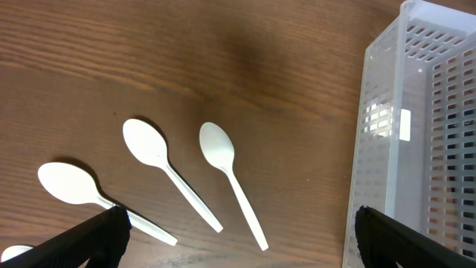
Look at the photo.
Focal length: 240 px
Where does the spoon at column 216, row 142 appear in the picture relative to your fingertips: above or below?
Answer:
Above
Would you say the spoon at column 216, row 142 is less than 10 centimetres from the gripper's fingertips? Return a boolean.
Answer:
False
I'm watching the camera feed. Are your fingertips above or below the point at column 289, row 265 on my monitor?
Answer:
Above
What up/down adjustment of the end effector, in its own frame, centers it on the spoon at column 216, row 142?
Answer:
6.9 centimetres down
